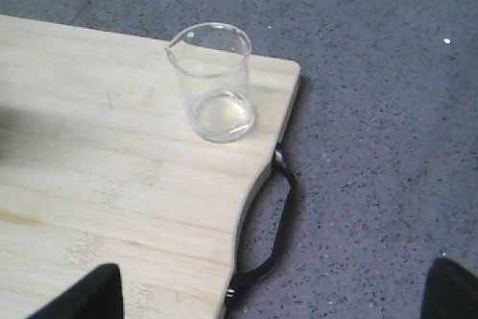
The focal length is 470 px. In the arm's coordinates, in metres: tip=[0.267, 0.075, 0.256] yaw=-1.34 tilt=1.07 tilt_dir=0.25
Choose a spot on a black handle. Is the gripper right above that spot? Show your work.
Black handle: at (287, 207)
Going straight down, the gripper lands: below the picture
Error right in the picture ~ -0.001 m
Error up in the picture ~ 0.115 m
Picture right, in the arm's axes = (cos(yaw), sin(yaw)) = (cos(-1.34), sin(-1.34)) = (0.229, -0.973)
Picture up, in the arm's axes = (-sin(yaw), cos(yaw)) = (0.973, 0.229)
Move = error right * picture right + error up * picture up = -0.001 * (0.229, -0.973) + 0.115 * (0.973, 0.229) = (0.112, 0.027) m
Goal = tip + move = (0.267, 0.075) + (0.112, 0.027) = (0.379, 0.102) m
Distance to move = sqrt(0.112**2 + 0.027**2) = 0.115 m
Lined up (within 0.02 m)? 0.115 >= 0.02, so no
